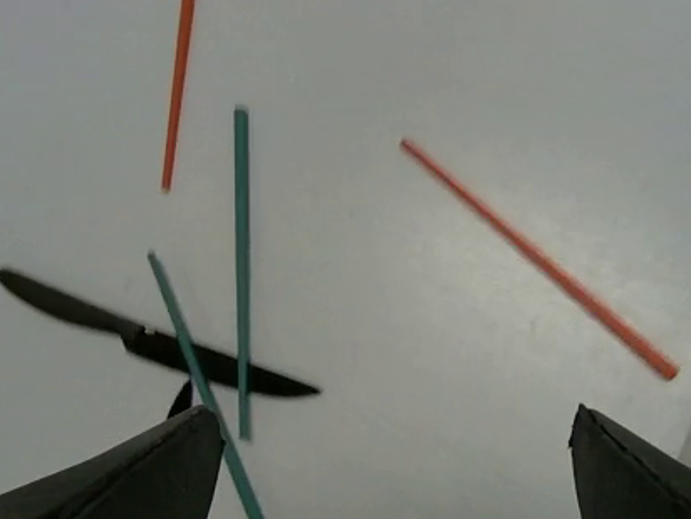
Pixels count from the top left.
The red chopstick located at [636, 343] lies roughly 21.3 centimetres from the fingertips.
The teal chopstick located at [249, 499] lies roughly 23.6 centimetres from the fingertips.
